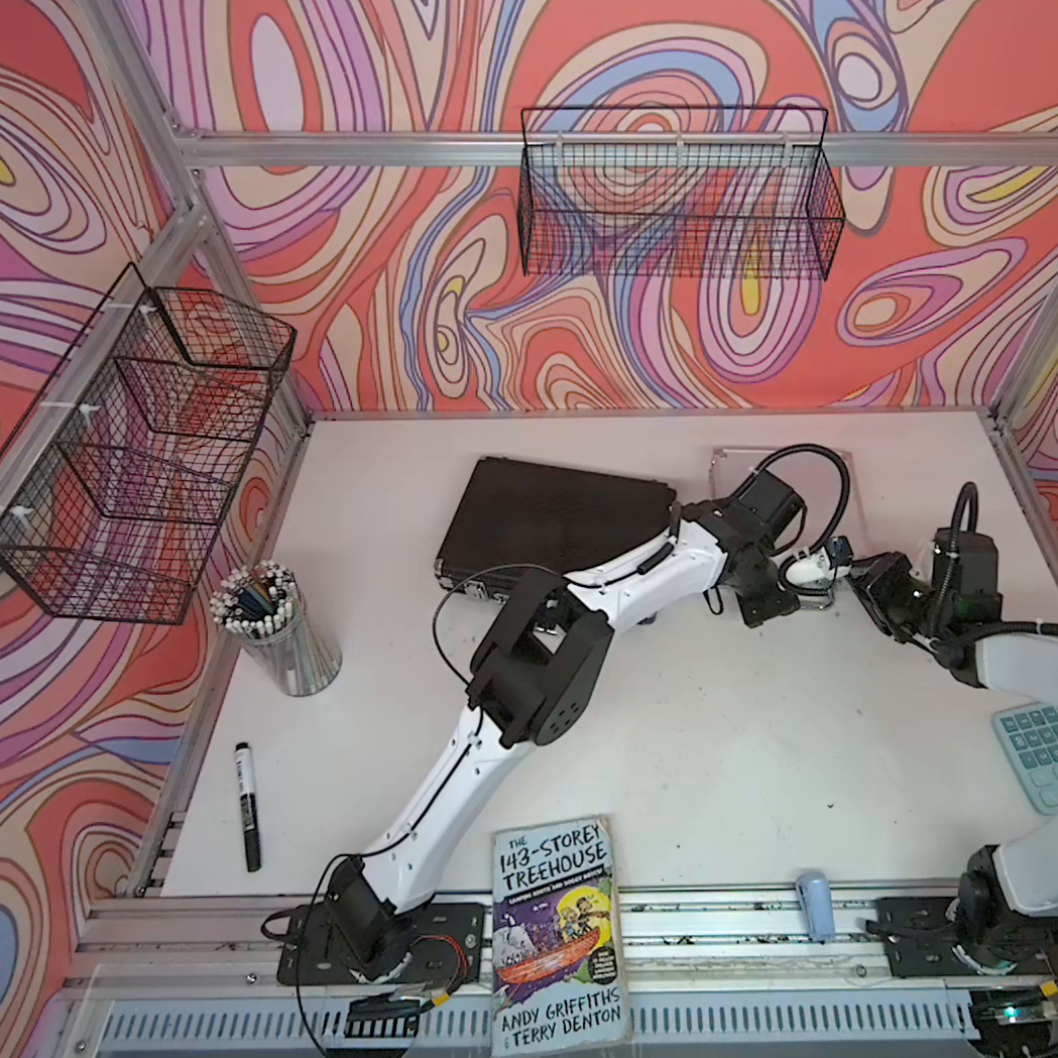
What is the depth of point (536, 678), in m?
0.606
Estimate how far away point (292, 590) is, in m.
0.815
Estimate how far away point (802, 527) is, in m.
0.836
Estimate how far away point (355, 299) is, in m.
1.087
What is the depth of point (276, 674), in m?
0.880
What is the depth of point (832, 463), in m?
0.824
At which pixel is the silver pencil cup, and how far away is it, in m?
(271, 619), 0.790 m
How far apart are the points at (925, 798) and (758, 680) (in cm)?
22.5
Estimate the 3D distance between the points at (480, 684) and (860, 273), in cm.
80.0
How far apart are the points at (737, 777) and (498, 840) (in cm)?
28.0
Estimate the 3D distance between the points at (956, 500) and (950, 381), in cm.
54.6
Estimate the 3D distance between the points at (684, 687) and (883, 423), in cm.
59.8
